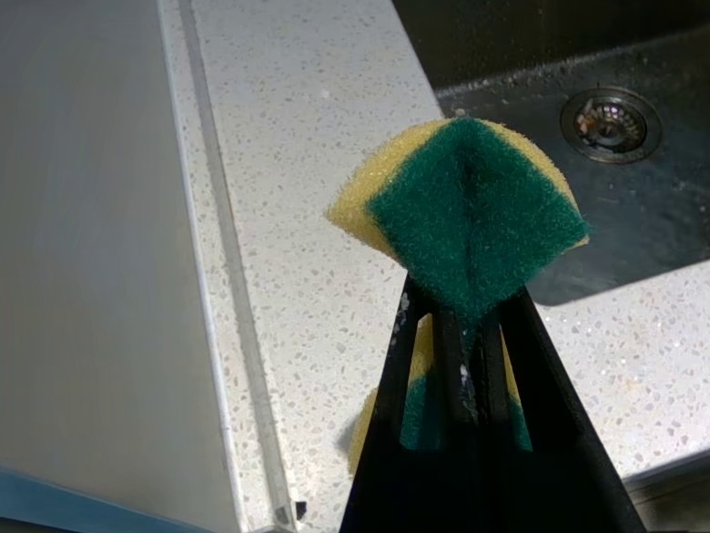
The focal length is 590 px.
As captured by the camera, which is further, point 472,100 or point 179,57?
point 472,100

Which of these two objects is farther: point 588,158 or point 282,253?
point 588,158

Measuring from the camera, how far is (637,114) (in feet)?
2.29

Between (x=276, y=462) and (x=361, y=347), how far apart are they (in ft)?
0.26

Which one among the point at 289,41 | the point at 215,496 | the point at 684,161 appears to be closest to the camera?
the point at 215,496

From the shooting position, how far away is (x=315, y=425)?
0.32m

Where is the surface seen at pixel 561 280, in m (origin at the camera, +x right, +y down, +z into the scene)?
(0.212, 0.014, 0.595)

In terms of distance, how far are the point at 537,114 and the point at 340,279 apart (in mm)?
462

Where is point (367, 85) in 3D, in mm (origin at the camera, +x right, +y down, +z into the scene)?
(10, -133, 445)

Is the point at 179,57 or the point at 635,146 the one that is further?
the point at 635,146

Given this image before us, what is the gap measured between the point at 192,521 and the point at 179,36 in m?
0.32

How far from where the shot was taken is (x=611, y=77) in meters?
0.73

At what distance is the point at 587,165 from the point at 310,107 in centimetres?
38.2

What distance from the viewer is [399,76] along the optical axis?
1.474ft

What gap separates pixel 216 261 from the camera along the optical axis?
32.4 centimetres

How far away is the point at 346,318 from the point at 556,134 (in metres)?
0.47

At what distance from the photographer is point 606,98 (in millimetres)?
713

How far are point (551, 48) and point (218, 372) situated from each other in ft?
1.99

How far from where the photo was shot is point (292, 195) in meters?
0.40

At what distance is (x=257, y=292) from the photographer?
1.189ft

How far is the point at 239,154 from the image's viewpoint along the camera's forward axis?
1.364ft

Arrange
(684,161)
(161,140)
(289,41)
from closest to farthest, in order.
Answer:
(161,140) → (289,41) → (684,161)

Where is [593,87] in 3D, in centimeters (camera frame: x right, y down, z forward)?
(29.8, -22.2, 72.4)
